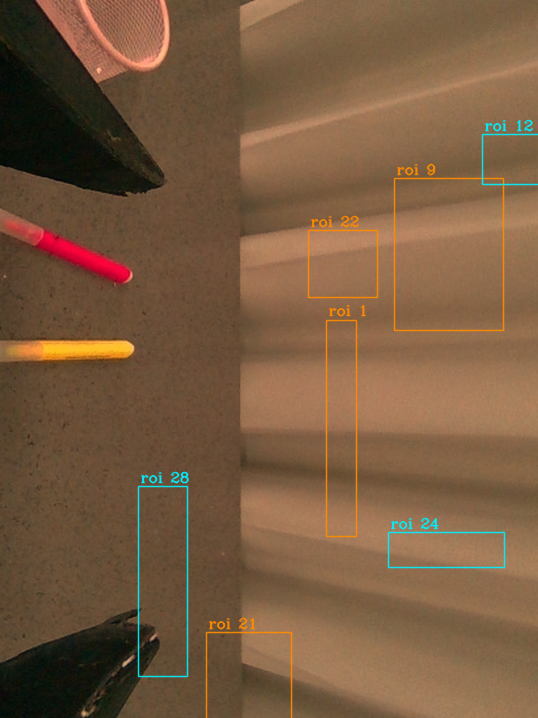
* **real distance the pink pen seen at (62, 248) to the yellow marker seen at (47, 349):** 8.0 cm
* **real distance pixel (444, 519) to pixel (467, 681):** 16.3 cm
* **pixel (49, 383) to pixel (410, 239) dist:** 37.6 cm
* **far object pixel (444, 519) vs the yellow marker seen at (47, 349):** pixel (444, 519)
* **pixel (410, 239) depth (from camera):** 54.4 cm
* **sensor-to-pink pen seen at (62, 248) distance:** 40.1 cm
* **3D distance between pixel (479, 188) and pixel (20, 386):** 48.4 cm
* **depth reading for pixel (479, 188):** 55.1 cm
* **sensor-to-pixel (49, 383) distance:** 40.1 cm
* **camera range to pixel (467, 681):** 53.0 cm
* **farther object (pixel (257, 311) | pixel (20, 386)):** pixel (257, 311)
